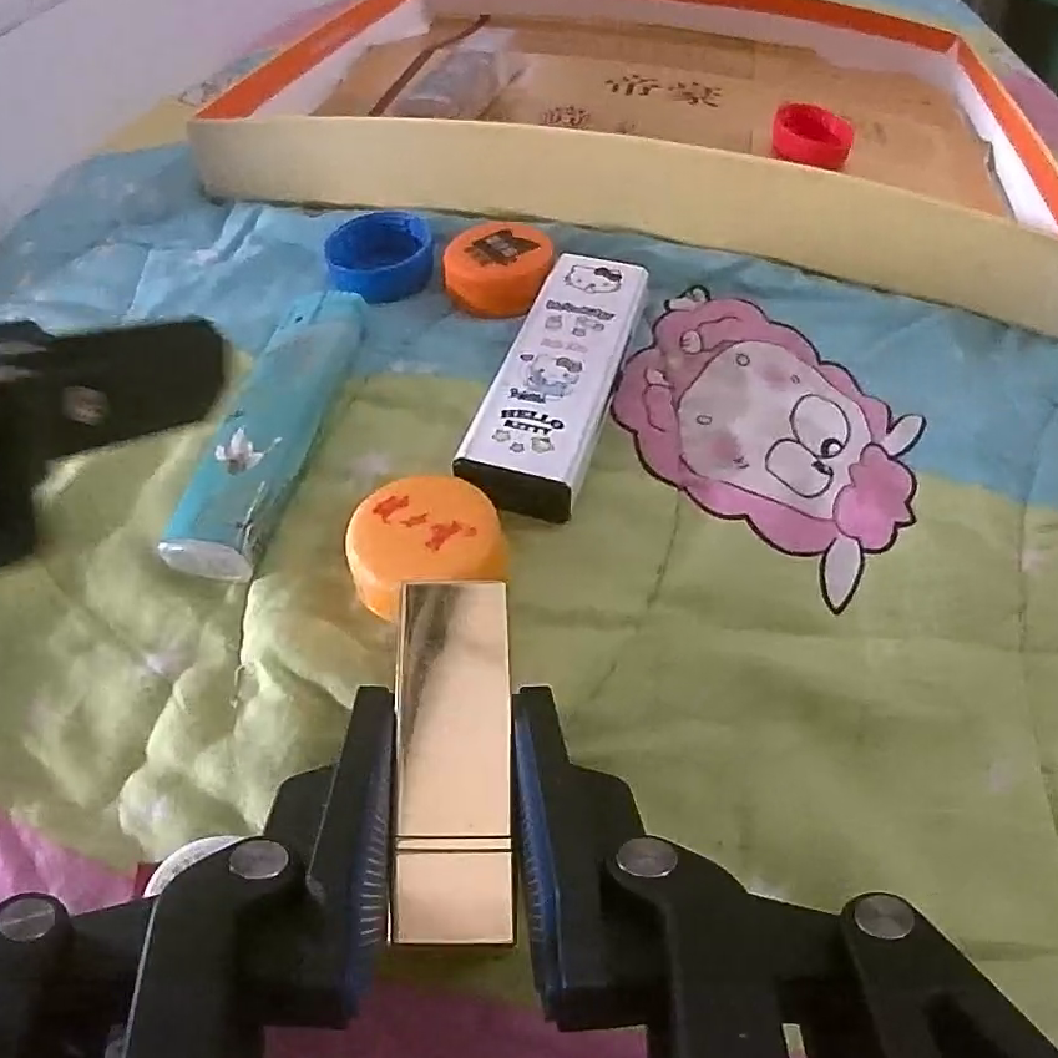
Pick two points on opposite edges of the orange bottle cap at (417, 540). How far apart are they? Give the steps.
Actual size ≈ 2.9 cm
Edge pixels: (350, 567), (495, 511)
Apparent size = sqrt((495 - 350)^2 + (567 - 511)^2) = 155 px
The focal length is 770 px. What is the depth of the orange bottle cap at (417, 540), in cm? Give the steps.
Depth = focal length * actual size / apparent size = 770 * 2.9 / 155 = 14.4 cm
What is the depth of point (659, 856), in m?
0.074
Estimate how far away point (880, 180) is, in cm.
22.9
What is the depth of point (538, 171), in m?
0.205
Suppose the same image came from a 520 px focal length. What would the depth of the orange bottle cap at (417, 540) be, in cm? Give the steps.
Depth = focal length * actual size / apparent size = 520 * 2.9 / 155 = 9.7 cm
